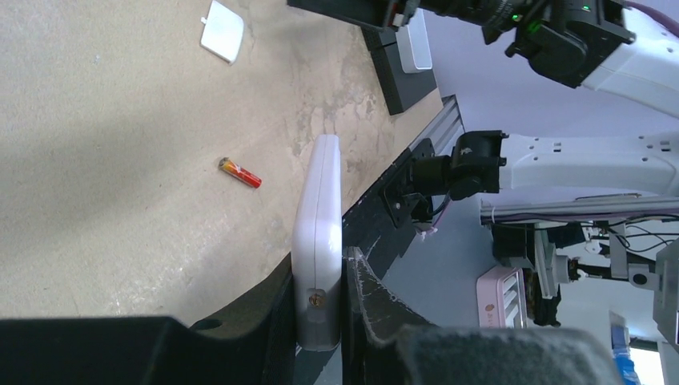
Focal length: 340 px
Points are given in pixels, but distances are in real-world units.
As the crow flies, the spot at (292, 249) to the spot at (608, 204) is 81 centimetres.
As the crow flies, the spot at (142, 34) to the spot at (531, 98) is 68 centimetres.
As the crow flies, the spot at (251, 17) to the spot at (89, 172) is 22 centimetres.
